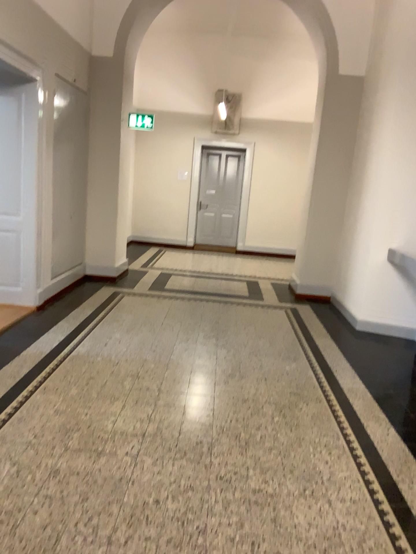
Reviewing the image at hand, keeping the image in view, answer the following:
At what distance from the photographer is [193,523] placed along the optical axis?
2070 millimetres

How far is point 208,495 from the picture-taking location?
227cm

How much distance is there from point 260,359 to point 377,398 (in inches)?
40.8

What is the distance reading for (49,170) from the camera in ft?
15.9

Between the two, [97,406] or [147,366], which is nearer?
[97,406]

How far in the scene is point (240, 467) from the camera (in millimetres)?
2521

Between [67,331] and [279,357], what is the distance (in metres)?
2.00

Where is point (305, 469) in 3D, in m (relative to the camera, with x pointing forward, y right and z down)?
(2.55, 0.53, 1.07)

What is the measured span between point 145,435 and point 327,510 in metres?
1.09

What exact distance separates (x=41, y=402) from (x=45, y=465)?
0.69 m

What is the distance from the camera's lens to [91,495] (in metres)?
2.19

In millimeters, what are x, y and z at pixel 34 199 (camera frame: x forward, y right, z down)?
(4695, -1766, -774)

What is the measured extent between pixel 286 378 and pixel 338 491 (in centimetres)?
139

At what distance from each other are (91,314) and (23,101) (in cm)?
224

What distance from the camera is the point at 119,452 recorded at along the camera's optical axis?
2.55 m

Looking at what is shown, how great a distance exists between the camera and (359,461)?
105 inches

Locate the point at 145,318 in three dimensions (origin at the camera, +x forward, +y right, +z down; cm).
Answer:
(497, -68, 46)

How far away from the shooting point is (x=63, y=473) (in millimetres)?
2326

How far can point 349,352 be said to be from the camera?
4.48m
